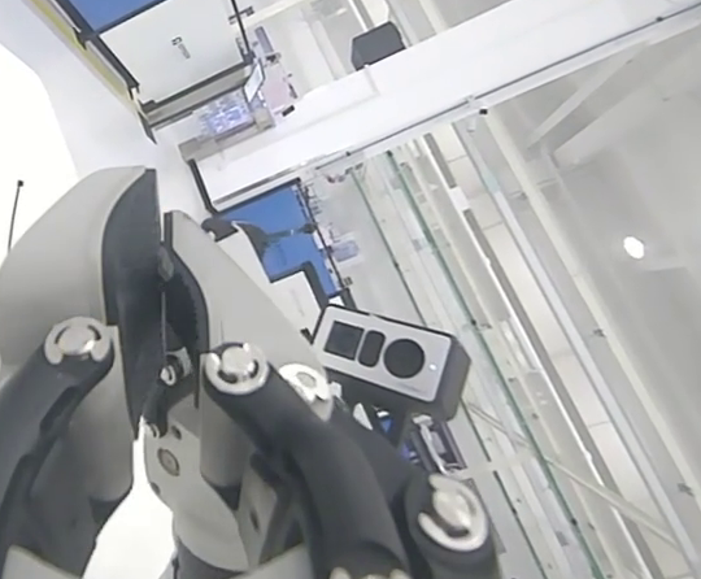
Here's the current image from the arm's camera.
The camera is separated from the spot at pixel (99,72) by 119.2 inches.
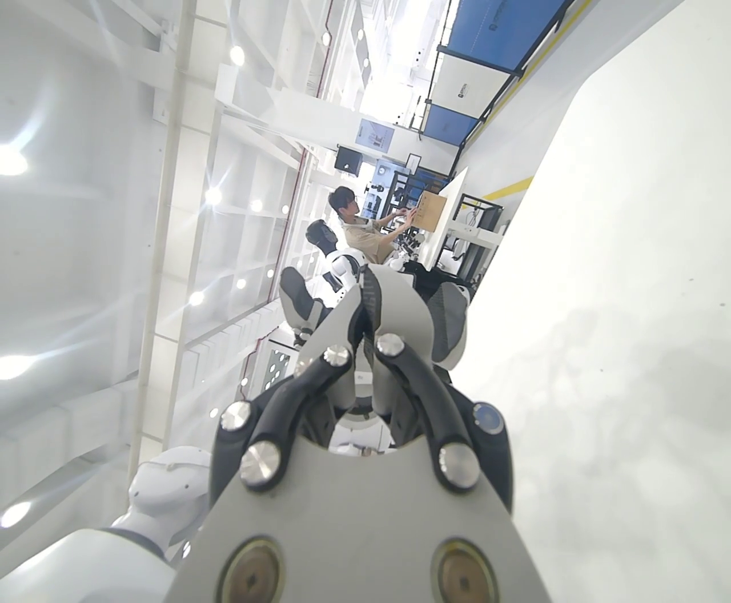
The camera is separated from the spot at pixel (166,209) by 113.5 inches.
